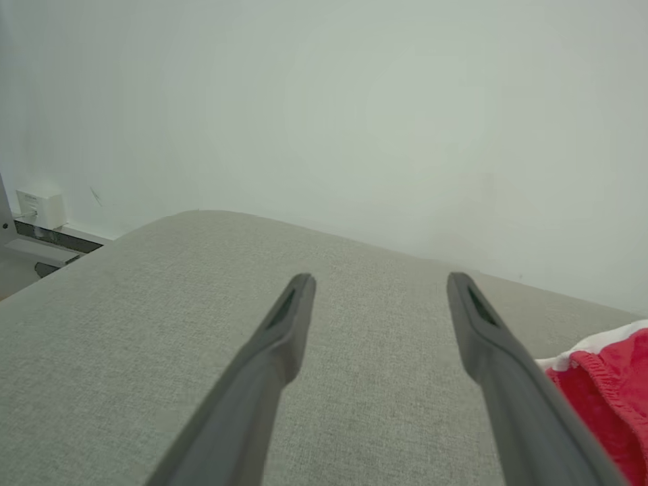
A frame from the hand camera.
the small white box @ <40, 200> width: 10.0 centimeters
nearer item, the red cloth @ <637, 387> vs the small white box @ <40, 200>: the red cloth
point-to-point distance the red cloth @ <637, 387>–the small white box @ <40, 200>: 110.3 centimeters
